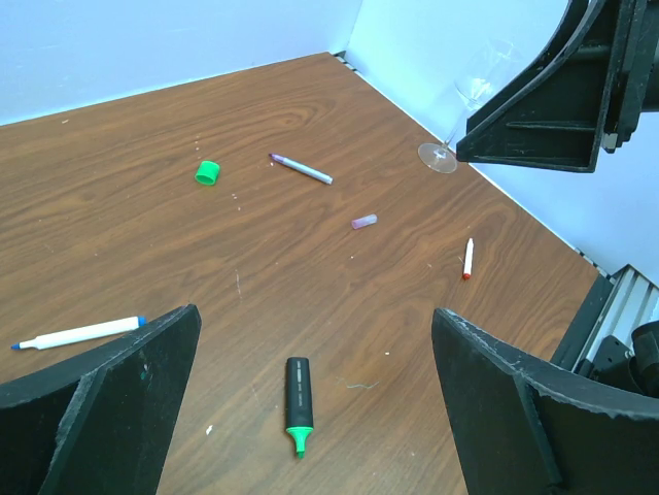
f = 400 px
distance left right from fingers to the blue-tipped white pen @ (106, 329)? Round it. left 22 cm
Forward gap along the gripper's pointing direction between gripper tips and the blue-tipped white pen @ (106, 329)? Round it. 13 cm
